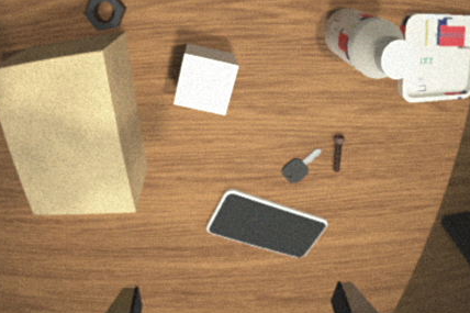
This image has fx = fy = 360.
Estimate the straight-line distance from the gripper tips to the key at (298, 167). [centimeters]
29.9
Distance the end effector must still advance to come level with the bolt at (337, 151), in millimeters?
258
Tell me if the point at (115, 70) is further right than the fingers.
nope
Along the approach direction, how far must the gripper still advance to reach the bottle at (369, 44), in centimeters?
18.0
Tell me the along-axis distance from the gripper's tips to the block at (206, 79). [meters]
0.219
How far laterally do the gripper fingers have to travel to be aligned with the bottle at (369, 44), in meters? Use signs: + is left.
-0.113
